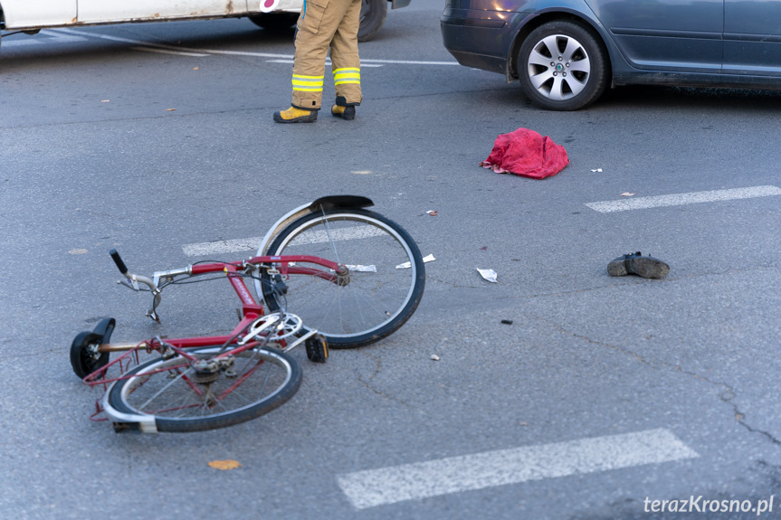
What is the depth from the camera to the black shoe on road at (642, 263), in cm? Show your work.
Edges: (607, 265), (669, 269)
Actual size parallel to the image plane ≈ 32.5 cm
Size in pixels = √((669 − 607)² + (269 − 265)²) = 62 px
Focal length ≈ 900 px
Distance = focal length × actual size / size in pixels = 900 × 32.5 / 62 = 471.8 cm
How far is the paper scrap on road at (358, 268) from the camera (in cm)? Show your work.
Edges: (347, 268), (376, 268)
Actual size parallel to the image plane ≈ 15.4 cm
Size in pixels = 376 − 347 = 29 px
Distance = focal length × actual size / size in pixels = 900 × 15.4 / 29 = 477.9 cm
